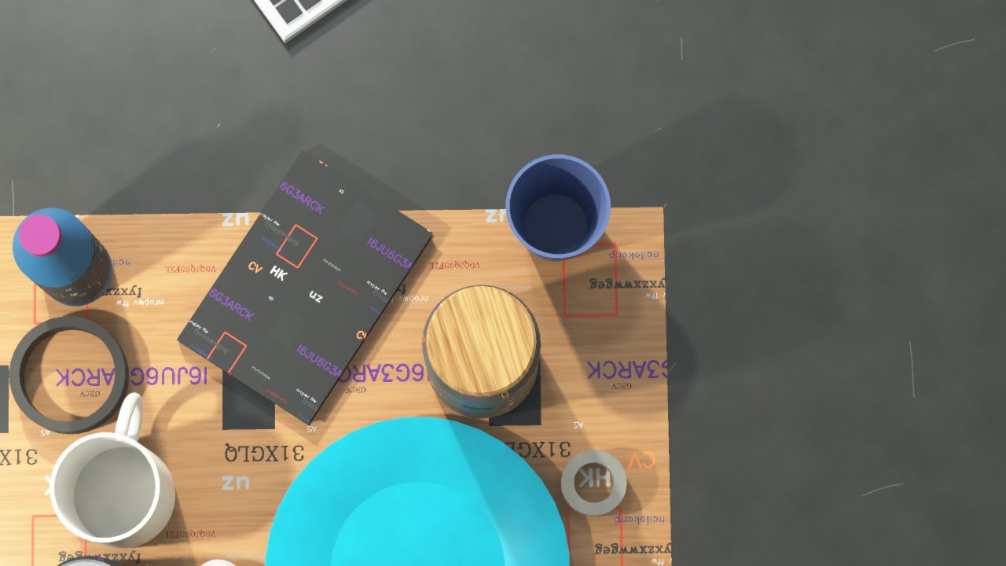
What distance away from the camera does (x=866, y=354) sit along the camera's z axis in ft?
7.344

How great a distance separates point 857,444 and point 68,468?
24.59 inches

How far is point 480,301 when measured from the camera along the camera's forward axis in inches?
82.19

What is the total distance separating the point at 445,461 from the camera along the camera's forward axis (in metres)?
2.215

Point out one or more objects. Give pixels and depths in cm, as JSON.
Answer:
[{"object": "cup", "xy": [558, 207], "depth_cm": 225.0}]

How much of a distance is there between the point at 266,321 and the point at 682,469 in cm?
35.3

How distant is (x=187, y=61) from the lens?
89.40 inches

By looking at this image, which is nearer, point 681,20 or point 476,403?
point 476,403

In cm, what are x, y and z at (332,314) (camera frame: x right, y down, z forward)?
(-13.7, 2.5, 222.8)

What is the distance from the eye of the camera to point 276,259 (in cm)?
223.4

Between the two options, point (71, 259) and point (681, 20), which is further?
point (681, 20)

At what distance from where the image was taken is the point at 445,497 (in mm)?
2217

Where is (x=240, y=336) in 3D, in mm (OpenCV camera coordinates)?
(-210, 43, 2225)

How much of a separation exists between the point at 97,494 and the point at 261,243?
0.785 feet

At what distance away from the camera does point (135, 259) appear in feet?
7.373

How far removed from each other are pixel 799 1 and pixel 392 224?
0.381 meters

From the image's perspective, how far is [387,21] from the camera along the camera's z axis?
7.466 feet

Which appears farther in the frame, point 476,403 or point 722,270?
point 722,270
